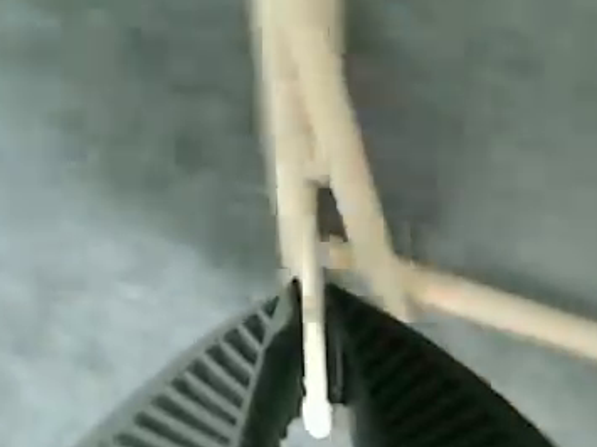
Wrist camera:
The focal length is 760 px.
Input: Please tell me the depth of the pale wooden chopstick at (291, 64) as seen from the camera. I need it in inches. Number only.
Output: 4.5
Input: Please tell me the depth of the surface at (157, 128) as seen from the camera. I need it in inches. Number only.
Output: 4.8
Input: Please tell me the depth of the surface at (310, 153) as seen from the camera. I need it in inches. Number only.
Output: 4.8
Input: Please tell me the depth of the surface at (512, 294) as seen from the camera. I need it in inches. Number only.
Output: 5.0
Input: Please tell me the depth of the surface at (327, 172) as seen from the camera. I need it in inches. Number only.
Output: 4.8
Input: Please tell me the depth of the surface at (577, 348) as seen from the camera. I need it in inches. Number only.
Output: 5.1
